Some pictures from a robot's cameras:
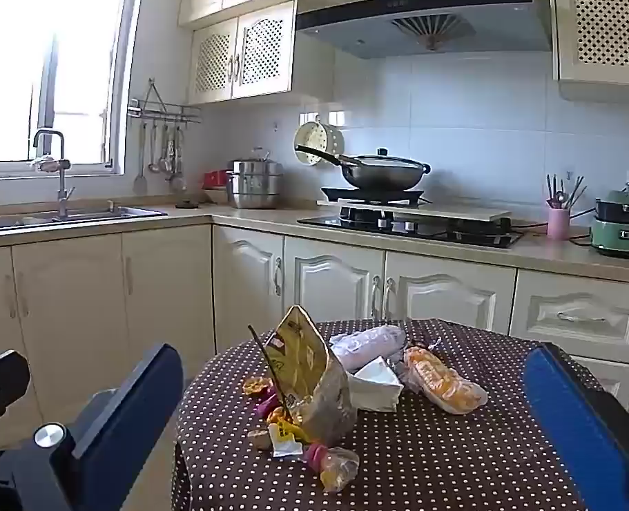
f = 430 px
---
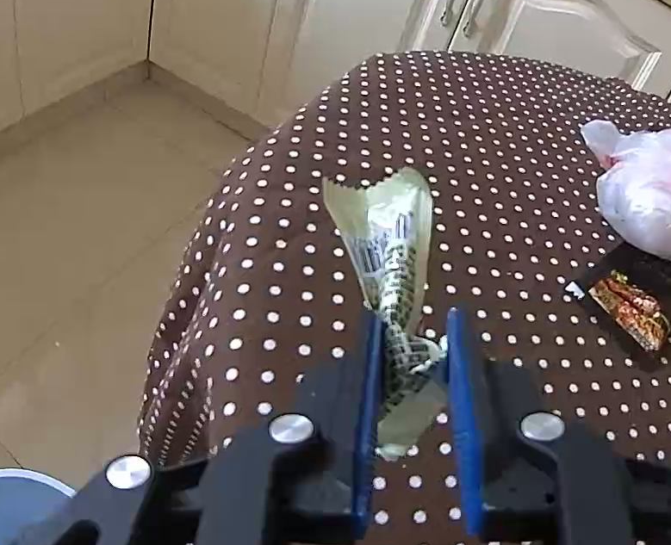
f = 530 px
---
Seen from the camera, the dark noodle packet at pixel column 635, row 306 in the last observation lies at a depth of 22 centimetres.
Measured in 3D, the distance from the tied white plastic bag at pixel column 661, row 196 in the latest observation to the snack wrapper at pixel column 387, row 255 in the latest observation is 17 centimetres.
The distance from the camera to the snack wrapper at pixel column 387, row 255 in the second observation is 14 centimetres.
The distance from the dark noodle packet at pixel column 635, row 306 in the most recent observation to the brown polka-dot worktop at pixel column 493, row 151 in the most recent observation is 12 centimetres.
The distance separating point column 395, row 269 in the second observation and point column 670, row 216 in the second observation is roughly 16 centimetres.
